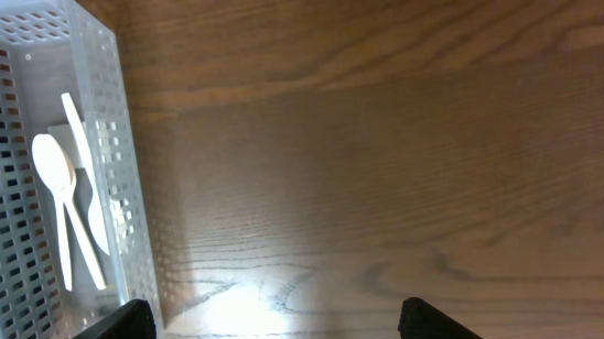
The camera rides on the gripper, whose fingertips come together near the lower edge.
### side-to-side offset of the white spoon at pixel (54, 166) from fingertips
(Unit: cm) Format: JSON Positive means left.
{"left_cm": 21.1}

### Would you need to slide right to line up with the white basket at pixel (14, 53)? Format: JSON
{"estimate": false}

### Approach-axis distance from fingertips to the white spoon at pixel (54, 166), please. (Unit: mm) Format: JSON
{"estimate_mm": 253}

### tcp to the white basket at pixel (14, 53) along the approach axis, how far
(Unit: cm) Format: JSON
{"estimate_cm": 29.7}

